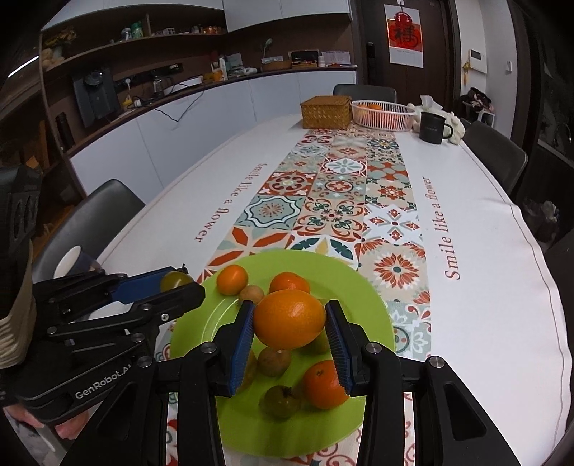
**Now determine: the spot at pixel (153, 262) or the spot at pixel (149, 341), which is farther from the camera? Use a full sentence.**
In terms of distance to the camera, between the spot at pixel (153, 262) and the spot at pixel (149, 341) the larger belongs to the spot at pixel (153, 262).

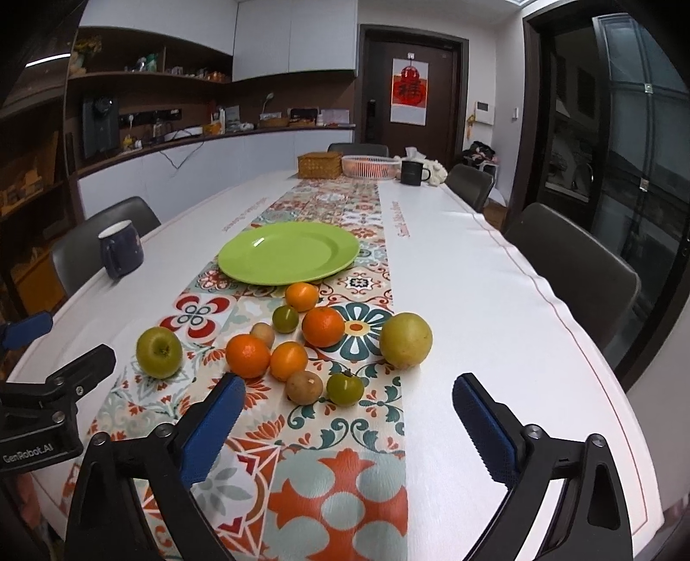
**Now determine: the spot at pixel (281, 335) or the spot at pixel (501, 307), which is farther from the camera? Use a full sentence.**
In terms of distance to the camera, between the spot at pixel (281, 335) and the spot at pixel (501, 307) the larger belongs to the spot at pixel (501, 307).

